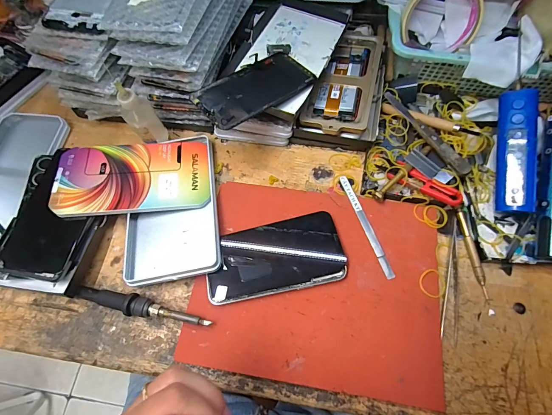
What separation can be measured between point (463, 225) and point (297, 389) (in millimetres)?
247

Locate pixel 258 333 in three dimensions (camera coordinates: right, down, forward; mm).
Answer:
(-17, 126, 314)

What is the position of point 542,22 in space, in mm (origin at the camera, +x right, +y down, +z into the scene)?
(300, -208, 355)

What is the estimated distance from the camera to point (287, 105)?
1.201ft

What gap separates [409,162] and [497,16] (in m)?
0.209

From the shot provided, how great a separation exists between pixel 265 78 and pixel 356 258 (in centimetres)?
23.0

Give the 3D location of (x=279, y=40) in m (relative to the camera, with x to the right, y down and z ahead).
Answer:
(0.005, -0.215, 0.408)

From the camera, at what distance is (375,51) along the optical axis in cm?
40.7

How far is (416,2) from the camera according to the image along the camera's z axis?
36.8 centimetres

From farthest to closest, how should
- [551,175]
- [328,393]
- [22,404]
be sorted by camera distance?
[22,404] > [551,175] > [328,393]

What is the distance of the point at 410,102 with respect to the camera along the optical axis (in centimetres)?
40.9

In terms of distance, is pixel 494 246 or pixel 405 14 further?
pixel 405 14

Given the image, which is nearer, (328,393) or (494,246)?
(328,393)

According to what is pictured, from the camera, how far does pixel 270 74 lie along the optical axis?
37.5cm

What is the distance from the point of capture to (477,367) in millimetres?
299

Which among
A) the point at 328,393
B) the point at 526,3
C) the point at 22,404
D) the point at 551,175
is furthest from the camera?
the point at 22,404

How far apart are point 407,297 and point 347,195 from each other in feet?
0.420

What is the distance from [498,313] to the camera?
0.318m

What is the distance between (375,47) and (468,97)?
14.0 cm

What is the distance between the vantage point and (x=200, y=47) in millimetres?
342

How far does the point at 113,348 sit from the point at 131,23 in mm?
326

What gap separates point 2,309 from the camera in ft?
1.108
